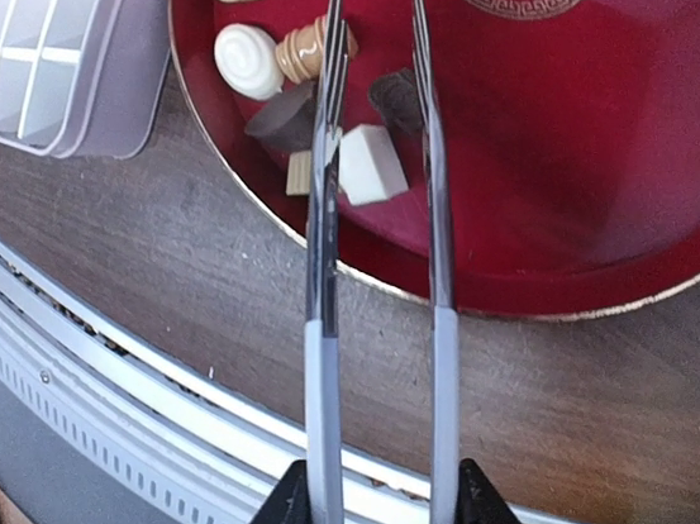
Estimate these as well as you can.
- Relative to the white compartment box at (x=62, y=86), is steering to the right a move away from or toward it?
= away from
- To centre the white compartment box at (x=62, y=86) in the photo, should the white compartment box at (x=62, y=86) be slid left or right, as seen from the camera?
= right
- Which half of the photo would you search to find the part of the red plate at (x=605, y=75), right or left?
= right
